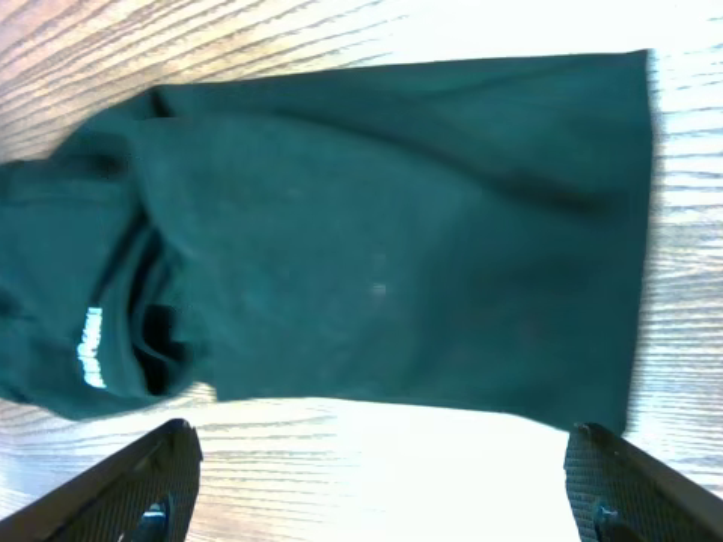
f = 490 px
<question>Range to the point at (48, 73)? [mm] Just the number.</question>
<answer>312</answer>
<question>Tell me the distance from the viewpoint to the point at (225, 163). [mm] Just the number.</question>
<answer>256</answer>
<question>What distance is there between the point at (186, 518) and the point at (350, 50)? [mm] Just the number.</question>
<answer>211</answer>
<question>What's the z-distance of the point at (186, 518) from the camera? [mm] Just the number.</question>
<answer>92</answer>
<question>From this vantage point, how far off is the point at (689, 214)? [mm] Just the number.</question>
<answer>198</answer>
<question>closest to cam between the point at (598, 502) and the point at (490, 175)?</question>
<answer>point at (598, 502)</answer>
